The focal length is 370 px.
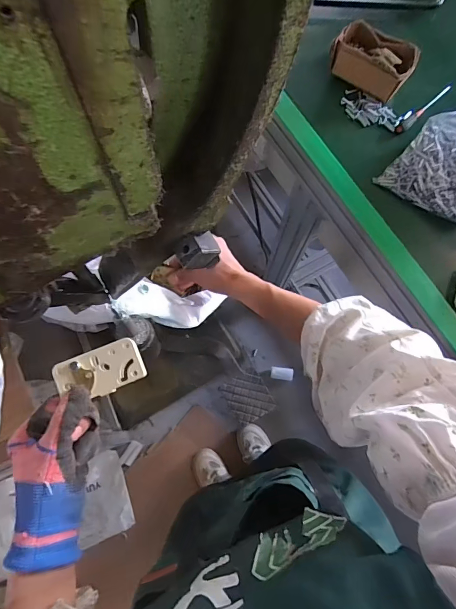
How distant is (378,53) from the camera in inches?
28.09

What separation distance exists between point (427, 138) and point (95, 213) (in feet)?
2.386

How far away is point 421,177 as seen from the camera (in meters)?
0.664

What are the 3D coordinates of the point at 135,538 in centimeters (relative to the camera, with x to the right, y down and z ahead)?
(-30.1, 75.8, 120.7)

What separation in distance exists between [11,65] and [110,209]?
0.072 metres

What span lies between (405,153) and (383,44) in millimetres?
234

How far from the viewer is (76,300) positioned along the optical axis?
29.0 cm

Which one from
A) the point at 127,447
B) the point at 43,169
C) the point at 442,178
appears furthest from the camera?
the point at 127,447

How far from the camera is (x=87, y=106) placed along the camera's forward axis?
114 mm

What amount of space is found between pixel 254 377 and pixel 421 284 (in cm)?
70.2

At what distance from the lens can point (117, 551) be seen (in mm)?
1189

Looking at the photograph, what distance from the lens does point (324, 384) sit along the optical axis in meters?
0.373

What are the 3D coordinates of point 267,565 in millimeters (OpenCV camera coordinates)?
(30, 200, 286)

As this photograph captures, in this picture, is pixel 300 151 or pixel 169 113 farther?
pixel 300 151

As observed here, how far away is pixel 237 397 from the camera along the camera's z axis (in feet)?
4.002

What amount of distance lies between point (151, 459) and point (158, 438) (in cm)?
7.2

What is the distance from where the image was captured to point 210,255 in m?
0.238

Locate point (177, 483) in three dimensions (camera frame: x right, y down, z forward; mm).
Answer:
(-173, 613, 1278)

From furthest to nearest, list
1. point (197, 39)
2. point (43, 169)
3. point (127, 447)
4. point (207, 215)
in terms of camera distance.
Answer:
point (127, 447), point (207, 215), point (197, 39), point (43, 169)

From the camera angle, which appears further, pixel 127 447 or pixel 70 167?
pixel 127 447

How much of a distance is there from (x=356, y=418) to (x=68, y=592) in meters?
0.291

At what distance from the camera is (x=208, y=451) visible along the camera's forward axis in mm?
1272

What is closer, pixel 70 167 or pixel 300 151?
pixel 70 167
